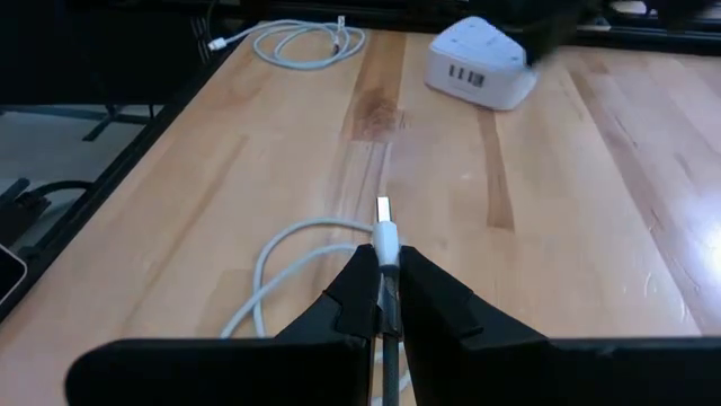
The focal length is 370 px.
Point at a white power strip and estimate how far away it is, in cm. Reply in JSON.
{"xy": [477, 69], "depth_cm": 33.4}
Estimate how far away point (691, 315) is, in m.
0.209
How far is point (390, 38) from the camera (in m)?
0.459
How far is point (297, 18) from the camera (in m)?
0.486
